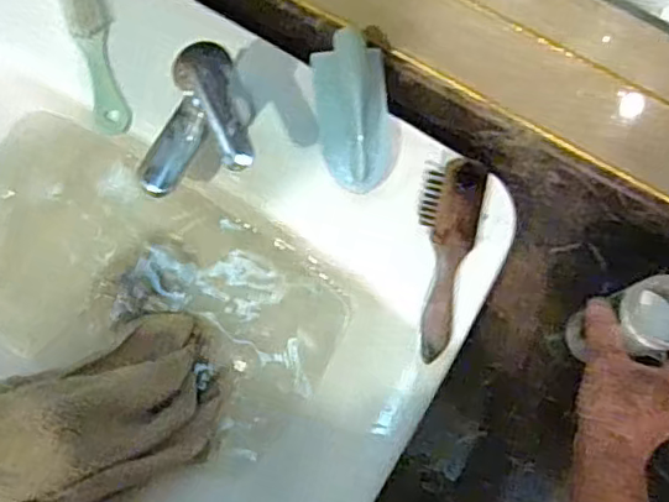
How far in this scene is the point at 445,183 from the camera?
23.48 inches

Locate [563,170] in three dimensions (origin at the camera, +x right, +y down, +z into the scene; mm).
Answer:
(209, -74, 662)

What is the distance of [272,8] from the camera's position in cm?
66.9

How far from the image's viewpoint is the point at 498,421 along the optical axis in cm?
68.3

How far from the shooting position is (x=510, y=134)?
2.148 feet

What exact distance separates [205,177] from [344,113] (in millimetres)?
134

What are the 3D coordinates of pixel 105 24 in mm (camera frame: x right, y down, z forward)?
(-206, -205, 637)

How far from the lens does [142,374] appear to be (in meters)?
0.55

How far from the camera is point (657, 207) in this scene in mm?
642

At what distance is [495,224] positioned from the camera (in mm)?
614

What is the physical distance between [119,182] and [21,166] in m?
0.09

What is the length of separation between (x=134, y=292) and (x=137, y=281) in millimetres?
10

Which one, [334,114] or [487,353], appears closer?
[334,114]

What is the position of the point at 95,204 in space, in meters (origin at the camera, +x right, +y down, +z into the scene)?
(-0.222, -0.043, 0.656)

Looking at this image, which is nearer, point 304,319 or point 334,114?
point 334,114

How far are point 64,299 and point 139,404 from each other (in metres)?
0.17

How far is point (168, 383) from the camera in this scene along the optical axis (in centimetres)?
56.8

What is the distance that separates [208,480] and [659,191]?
1.501 ft

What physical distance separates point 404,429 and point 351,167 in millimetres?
217

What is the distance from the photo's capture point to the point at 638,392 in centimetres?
53.9
